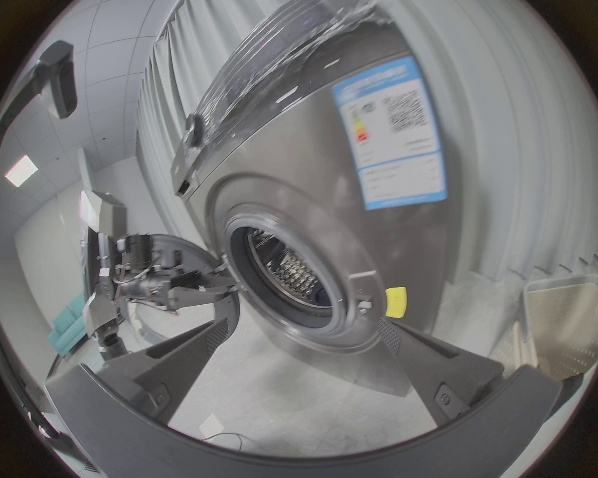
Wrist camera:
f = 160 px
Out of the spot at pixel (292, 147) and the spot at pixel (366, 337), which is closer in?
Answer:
spot at pixel (292, 147)
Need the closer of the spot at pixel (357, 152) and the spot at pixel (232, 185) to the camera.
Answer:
spot at pixel (357, 152)
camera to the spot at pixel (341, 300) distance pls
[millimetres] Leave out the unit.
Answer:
233
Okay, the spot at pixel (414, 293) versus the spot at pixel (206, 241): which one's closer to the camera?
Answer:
spot at pixel (414, 293)
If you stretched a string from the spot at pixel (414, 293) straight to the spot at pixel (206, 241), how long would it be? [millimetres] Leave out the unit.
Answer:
507
